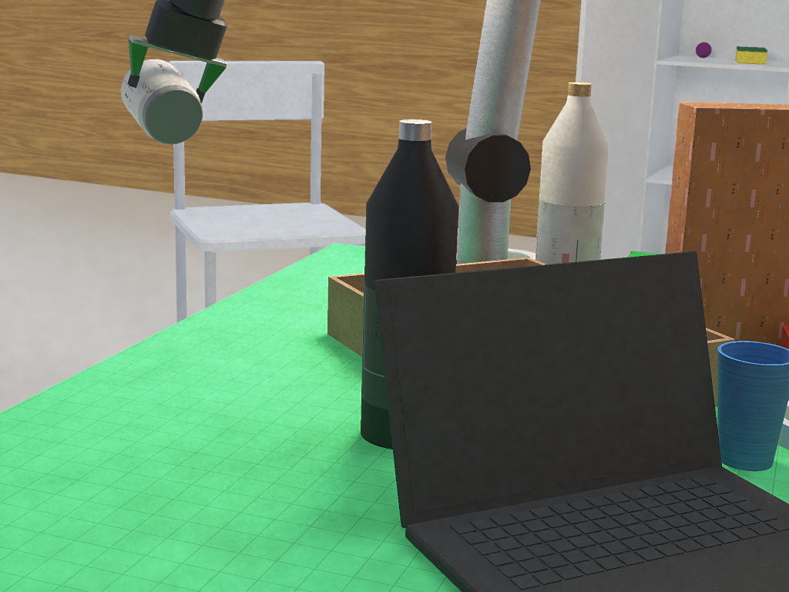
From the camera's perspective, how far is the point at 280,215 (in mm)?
3129

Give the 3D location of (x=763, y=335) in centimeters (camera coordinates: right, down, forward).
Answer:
(44.1, 4.7, 140.9)

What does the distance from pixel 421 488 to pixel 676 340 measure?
29.0cm

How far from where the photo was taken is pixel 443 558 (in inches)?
35.64

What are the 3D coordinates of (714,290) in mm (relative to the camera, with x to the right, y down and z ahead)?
(377, -6, 1387)

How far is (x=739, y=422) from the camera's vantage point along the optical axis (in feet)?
3.622

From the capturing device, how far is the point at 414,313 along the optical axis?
97.4 cm

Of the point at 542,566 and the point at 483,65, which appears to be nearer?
the point at 542,566

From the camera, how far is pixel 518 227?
514.8cm

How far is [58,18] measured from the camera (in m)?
5.902

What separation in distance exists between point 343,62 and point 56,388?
4.200 meters

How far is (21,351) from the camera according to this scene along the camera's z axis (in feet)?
11.209

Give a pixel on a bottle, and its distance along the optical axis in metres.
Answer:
(572, 183), 1.548 metres

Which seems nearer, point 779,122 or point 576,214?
point 779,122

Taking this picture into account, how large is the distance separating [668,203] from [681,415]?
2.278 metres

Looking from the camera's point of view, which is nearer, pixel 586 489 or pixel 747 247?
pixel 586 489

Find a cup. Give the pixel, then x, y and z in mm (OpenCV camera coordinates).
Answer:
(751, 402), at (331, 99, 1092)

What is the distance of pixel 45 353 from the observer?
3.403 m

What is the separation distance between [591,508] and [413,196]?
32.0cm
